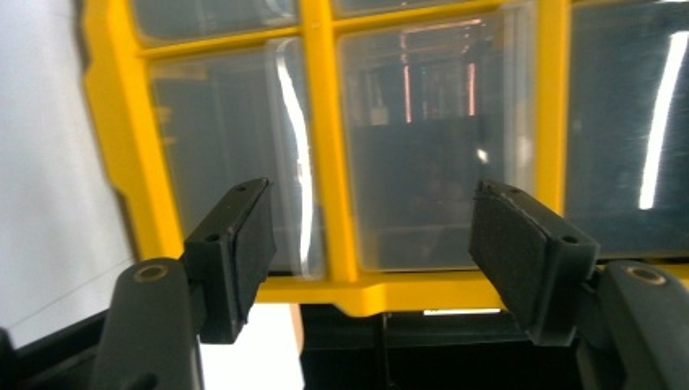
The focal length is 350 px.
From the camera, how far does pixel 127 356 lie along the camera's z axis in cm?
5.1

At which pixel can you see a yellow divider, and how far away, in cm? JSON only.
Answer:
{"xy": [325, 129], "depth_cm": 15.8}

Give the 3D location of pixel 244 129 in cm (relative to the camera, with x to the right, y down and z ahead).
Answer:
(-4.8, -3.2, 17.2)

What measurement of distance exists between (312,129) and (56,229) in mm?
118

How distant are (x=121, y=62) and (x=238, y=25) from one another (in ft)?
0.185

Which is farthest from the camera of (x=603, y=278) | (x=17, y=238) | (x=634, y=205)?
(x=634, y=205)

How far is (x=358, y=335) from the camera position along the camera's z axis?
1.304 m

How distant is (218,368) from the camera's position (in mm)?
267

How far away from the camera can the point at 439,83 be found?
5.97 inches

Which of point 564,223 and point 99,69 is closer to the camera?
point 564,223

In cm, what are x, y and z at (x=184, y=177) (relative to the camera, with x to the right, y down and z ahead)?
(-8.3, -0.9, 18.4)

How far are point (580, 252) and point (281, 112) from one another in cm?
12.3

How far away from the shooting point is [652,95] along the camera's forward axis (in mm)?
144

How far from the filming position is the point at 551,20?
0.454ft

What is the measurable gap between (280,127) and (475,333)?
137.0 cm

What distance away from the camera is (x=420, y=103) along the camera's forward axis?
0.508 feet

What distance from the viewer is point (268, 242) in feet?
0.353

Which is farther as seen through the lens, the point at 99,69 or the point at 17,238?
the point at 99,69
